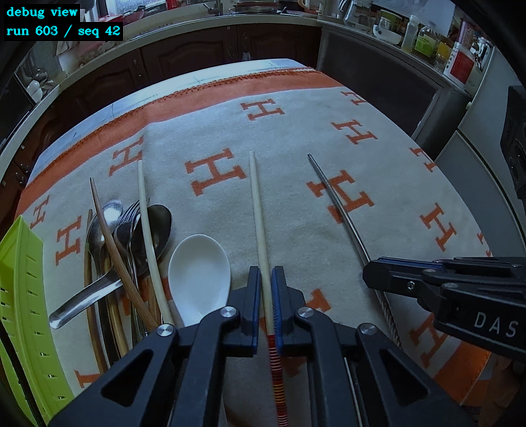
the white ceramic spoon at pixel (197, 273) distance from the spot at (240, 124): 16.3 cm
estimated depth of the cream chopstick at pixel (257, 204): 15.2 cm
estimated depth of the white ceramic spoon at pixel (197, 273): 12.7 cm
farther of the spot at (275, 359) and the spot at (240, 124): The spot at (240, 124)
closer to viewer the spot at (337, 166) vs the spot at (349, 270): The spot at (349, 270)
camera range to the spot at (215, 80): 27.8 cm
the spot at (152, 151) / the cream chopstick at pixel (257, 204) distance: 13.4 cm
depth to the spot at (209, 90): 25.1 cm
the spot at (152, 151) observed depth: 18.4 cm
